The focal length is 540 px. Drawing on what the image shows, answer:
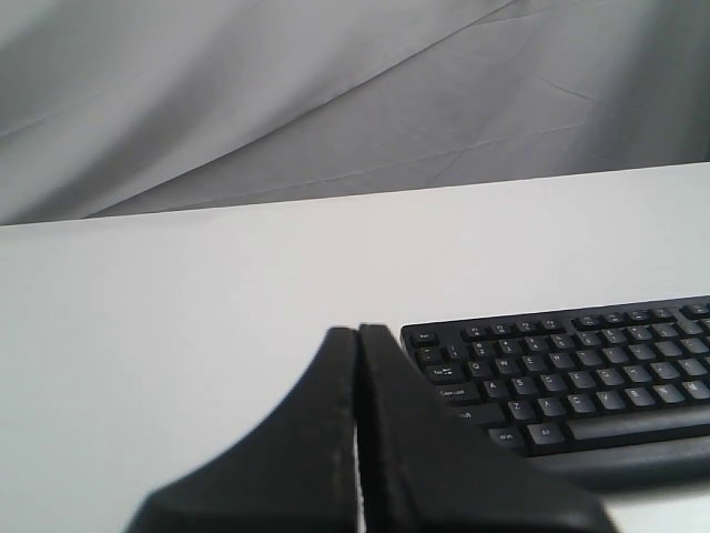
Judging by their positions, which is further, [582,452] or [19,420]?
[19,420]

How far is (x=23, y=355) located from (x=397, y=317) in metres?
0.30

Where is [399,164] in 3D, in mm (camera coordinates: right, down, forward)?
(87, -143, 1015)

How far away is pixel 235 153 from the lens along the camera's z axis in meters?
0.95

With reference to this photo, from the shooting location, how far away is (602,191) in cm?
62.3

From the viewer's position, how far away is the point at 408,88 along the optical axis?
945 millimetres

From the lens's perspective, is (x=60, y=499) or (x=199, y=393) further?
(x=199, y=393)

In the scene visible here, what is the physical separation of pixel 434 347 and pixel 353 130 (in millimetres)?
652

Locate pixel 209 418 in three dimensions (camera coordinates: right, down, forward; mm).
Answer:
(-96, 118, 368)

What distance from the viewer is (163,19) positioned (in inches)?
31.23

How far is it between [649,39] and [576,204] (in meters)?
0.53

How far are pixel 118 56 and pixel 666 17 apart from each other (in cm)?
88.8

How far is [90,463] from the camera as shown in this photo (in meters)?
0.34

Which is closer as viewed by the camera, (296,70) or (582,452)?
(582,452)

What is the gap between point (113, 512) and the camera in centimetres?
31.3

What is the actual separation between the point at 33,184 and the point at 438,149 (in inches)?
26.75

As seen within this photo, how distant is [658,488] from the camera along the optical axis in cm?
30.7

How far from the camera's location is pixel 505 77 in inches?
38.15

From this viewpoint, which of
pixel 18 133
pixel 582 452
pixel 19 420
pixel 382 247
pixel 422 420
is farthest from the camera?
pixel 18 133

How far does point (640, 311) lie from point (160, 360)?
0.36 meters

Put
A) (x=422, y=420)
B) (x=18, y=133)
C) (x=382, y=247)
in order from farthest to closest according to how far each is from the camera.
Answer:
(x=18, y=133) → (x=382, y=247) → (x=422, y=420)

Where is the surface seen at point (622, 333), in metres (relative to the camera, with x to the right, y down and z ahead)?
(0.186, 0.063, 0.379)

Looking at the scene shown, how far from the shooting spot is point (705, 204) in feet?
1.95
